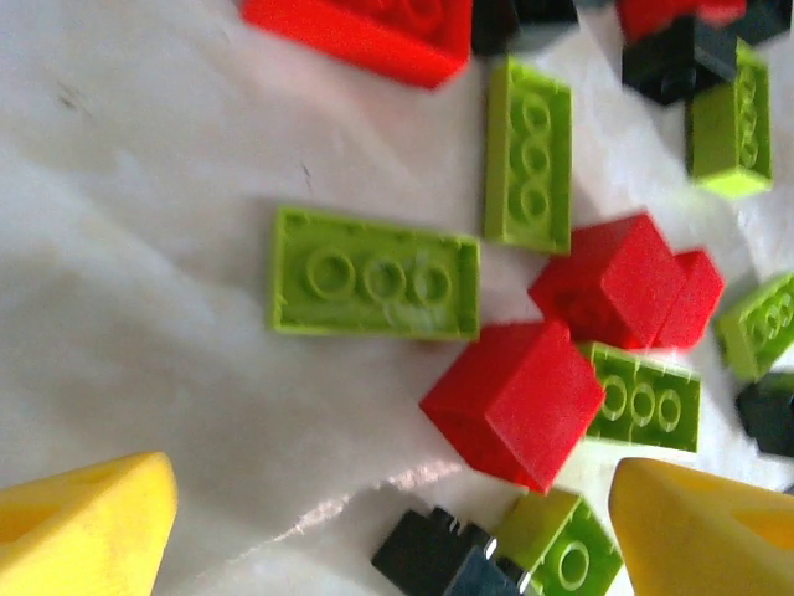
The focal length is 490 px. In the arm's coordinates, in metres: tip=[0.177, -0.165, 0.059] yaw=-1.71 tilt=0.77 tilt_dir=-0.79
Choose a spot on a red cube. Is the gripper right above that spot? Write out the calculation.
Red cube: at (515, 397)
Where the gripper would land: (305, 446)
Gap right in the image ≈ 0.047 m
Gap up in the image ≈ 0.014 m
Image right, in the arm's axes = (cos(yaw), sin(yaw)) = (cos(-1.71), sin(-1.71)) = (-0.139, -0.990)
Image up, in the arm's axes = (-sin(yaw), cos(yaw)) = (0.990, -0.139)
Move = gap right × image right + gap up × image up = 0.047 × (-0.139, -0.990) + 0.014 × (0.990, -0.139) = (0.007, -0.048) m
Goal = tip + move = (0.177, -0.165) + (0.007, -0.048) = (0.184, -0.213) m
Distance to move = √(0.007² + (-0.048)²) = 0.049 m
Lined up (within 0.02 m)? 0.049 ≥ 0.02, so no
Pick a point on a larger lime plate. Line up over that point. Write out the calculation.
Larger lime plate: at (372, 273)
Where the gripper would land: (305, 446)
Gap right in the image ≈ 0.015 m
Gap up in the image ≈ 0.047 m
Image right, in the arm's axes = (cos(yaw), sin(yaw)) = (cos(-1.71), sin(-1.71)) = (-0.139, -0.990)
Image up, in the arm's axes = (-sin(yaw), cos(yaw)) = (0.990, -0.139)
Move = gap right × image right + gap up × image up = 0.015 × (-0.139, -0.990) + 0.047 × (0.990, -0.139) = (0.044, -0.021) m
Goal = tip + move = (0.177, -0.165) + (0.044, -0.021) = (0.221, -0.186) m
Distance to move = √(0.044² + (-0.021)²) = 0.049 m
Lined up to begin with (within 0.02 m)? 0.049 ≥ 0.02, so no
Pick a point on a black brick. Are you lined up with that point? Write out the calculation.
Black brick: at (434, 553)
Where the gripper would land: (305, 446)
Gap right in the image ≈ 0.030 m
Gap up in the image ≈ -0.027 m
Image right, in the arm's axes = (cos(yaw), sin(yaw)) = (cos(-1.71), sin(-1.71)) = (-0.139, -0.990)
Image up, in the arm's axes = (-sin(yaw), cos(yaw)) = (0.990, -0.139)
Move = gap right × image right + gap up × image up = 0.030 × (-0.139, -0.990) + (-0.027) × (0.990, -0.139) = (-0.031, -0.026) m
Goal = tip + move = (0.177, -0.165) + (-0.031, -0.026) = (0.146, -0.191) m
Distance to move = √((-0.031)² + (-0.026)²) = 0.040 m
Lined up (within 0.02 m)? 0.040 ≥ 0.02, so no
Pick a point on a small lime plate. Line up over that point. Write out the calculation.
Small lime plate: at (640, 397)
Where the gripper would land: (305, 446)
Gap right in the image ≈ 0.122 m
Gap up in the image ≈ 0.011 m
Image right, in the arm's axes = (cos(yaw), sin(yaw)) = (cos(-1.71), sin(-1.71)) = (-0.139, -0.990)
Image up, in the arm's axes = (-sin(yaw), cos(yaw)) = (0.990, -0.139)
Move = gap right × image right + gap up × image up = 0.122 × (-0.139, -0.990) + 0.011 × (0.990, -0.139) = (-0.006, -0.122) m
Goal = tip + move = (0.177, -0.165) + (-0.006, -0.122) = (0.171, -0.287) m
Distance to move = √((-0.006)² + (-0.122)²) = 0.122 m
Lined up to begin with (within 0.02 m)? 0.122 ≥ 0.02, so no
